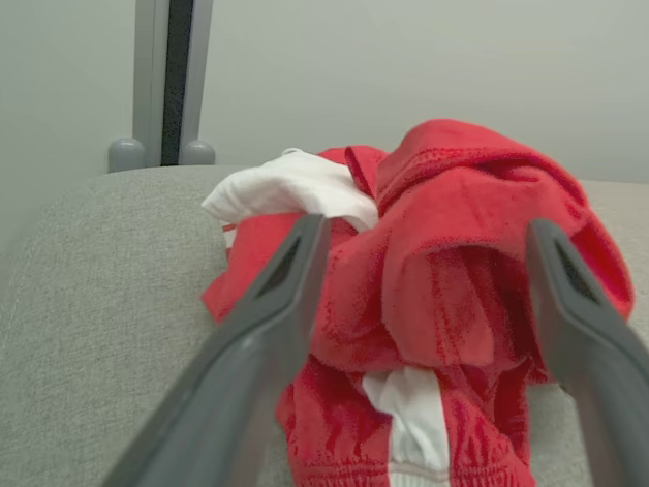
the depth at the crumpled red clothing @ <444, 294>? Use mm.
132 millimeters
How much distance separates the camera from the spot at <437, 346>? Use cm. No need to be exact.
14 centimeters
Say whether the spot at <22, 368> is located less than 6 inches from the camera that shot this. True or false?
false
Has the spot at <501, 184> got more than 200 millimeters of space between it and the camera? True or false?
false
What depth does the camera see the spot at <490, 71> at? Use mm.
722 millimeters
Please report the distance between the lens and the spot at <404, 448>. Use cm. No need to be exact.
15 centimeters
